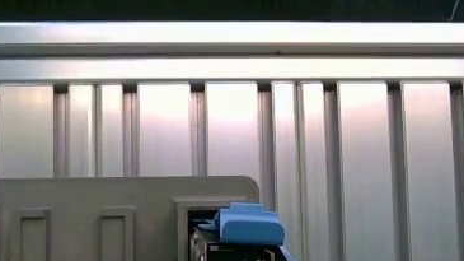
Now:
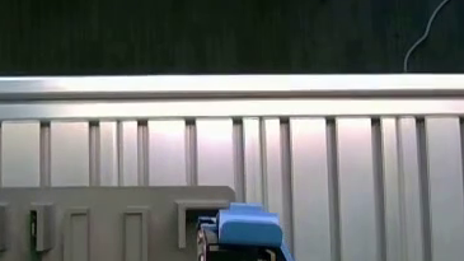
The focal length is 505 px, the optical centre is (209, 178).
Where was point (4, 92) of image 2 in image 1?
out of view
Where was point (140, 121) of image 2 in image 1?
[127, 86]
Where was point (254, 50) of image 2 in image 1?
hidden
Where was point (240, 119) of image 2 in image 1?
[267, 84]
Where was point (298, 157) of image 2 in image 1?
[346, 135]
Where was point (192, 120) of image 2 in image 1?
[200, 84]
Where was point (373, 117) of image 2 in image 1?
[449, 83]
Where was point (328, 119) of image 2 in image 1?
[388, 85]
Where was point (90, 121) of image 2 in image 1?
[56, 85]
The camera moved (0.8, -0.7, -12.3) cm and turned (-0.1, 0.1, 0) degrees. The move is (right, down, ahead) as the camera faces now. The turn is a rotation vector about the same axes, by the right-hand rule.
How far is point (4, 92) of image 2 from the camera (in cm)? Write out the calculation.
Same point in image 1: out of view, so can't triangulate
Depth by eye ≈ 40.9 cm
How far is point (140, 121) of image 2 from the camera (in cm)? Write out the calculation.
Same point in image 1: (127, 86)
Lens distortion: small
Corrected for the turn = (127, 86) rotated by (0.1, -0.1, 0) degrees = (126, 85)
Parallax in y = 85 − 121 = -36 px
Pixels from centre = 85 − 178 = -93 px
Depth = (focal length × move down − pixels from centre × move ahead) / parallax = (505 × (-0.7) − (-93) × (-12.3)) / (-36) = (-353.5 − 1143.9) / (-36) = -1497.4 / (-36) = 41.6 cm
